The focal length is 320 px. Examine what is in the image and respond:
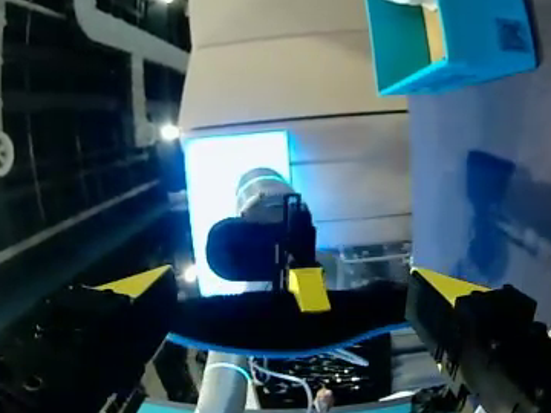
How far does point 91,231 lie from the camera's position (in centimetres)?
409.0

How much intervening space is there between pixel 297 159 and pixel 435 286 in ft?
6.23

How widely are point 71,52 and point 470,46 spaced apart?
466.9 centimetres

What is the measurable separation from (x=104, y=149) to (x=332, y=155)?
12.356ft

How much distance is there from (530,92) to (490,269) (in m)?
0.31

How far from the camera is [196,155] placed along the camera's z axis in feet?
6.33

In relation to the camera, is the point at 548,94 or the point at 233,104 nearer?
the point at 548,94

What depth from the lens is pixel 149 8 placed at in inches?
176.33

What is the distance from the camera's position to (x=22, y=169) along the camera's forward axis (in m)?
2.94

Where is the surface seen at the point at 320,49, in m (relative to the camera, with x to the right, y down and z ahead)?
(0.306, -1.067, 2.003)

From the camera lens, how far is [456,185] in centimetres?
59.6

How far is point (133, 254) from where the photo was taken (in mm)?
4944

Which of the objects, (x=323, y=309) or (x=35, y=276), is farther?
(x=35, y=276)

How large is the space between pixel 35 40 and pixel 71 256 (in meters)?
2.83

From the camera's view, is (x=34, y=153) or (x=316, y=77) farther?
(x=34, y=153)

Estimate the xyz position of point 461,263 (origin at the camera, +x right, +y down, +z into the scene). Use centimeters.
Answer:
(38.9, 13.6, 59.8)

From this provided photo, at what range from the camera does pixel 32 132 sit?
9.959 feet

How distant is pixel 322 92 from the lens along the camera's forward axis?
1913 millimetres

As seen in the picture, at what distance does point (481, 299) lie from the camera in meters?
0.08

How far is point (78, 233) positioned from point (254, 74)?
11.294 feet

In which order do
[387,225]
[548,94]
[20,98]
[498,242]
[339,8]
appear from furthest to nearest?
[20,98], [387,225], [339,8], [498,242], [548,94]

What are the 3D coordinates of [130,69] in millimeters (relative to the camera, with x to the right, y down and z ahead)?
(-2394, -2129, 4514)

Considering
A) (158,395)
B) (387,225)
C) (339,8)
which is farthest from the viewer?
(158,395)
